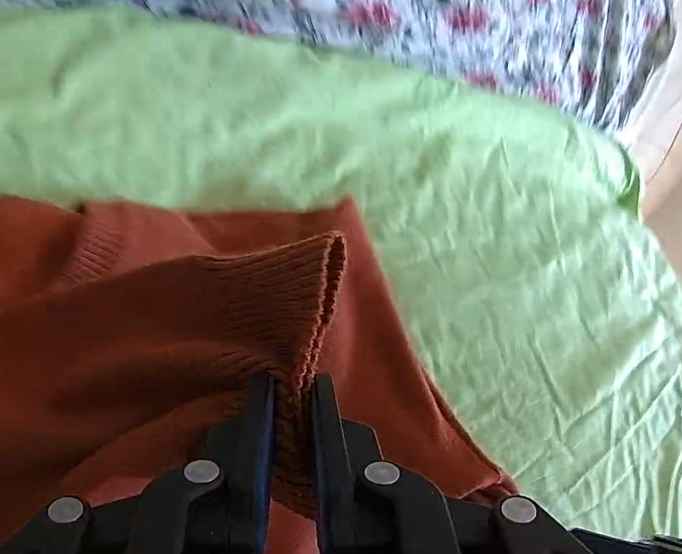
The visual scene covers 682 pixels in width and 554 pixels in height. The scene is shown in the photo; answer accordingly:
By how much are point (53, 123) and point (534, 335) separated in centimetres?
38.1

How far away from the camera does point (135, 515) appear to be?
66 millimetres

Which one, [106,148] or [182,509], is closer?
[182,509]

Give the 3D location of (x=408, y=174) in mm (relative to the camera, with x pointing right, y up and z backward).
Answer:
(50, 74, -318)

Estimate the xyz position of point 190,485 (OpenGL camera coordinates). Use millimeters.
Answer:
(-26, -38, -71)

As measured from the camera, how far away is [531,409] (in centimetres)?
29.6

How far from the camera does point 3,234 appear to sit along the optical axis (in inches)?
7.80

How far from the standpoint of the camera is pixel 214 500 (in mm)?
72

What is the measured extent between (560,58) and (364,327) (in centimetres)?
34.0

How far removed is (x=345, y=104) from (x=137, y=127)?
0.143m

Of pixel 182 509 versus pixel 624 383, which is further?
pixel 624 383

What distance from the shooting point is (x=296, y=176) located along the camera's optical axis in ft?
0.958

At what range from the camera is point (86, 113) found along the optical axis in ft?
0.801

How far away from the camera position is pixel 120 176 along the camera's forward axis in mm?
251

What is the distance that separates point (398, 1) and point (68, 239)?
0.879ft

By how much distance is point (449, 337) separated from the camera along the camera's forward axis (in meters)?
0.291

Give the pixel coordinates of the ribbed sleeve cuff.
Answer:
[294, 293]
